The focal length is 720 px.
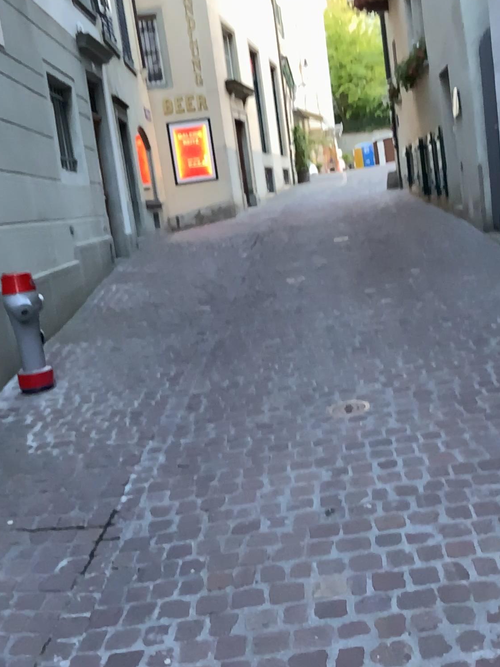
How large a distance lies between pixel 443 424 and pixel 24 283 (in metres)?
2.78

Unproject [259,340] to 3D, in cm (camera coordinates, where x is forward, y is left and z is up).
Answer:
(486, -6, -5)

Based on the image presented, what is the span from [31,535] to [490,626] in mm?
1745

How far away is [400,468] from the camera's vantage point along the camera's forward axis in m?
2.81

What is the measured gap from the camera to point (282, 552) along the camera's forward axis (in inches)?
93.3

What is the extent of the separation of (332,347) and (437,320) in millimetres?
674

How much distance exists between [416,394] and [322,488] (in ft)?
3.27

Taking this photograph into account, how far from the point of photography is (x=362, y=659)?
1826 millimetres

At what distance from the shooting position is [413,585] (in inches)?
81.5

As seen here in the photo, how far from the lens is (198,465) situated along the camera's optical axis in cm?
320

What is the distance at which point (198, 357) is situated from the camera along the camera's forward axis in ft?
15.4

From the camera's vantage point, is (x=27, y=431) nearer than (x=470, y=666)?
No

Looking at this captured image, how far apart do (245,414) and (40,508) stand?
1.13 metres

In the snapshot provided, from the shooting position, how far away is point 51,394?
443 cm

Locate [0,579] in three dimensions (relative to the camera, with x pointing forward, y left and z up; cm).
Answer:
(251, 87, -86)

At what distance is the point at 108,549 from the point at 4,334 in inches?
102

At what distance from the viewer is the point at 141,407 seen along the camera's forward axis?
4032mm

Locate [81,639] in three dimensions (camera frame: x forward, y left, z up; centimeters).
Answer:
(215, 50, -91)

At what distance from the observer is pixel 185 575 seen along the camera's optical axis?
2355mm
